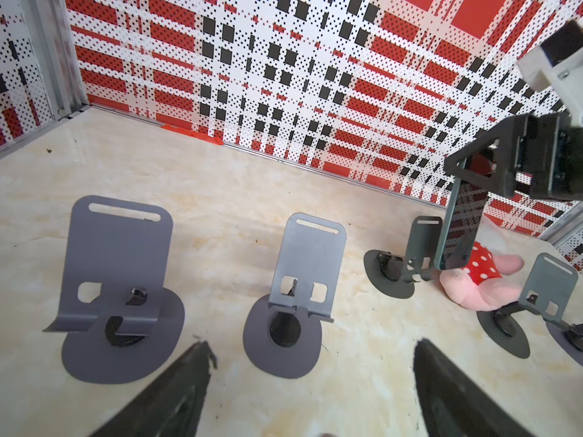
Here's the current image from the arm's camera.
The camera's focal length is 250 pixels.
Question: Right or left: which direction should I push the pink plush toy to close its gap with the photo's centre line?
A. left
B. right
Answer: A.

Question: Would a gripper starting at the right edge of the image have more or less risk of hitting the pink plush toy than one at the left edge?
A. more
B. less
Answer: A.

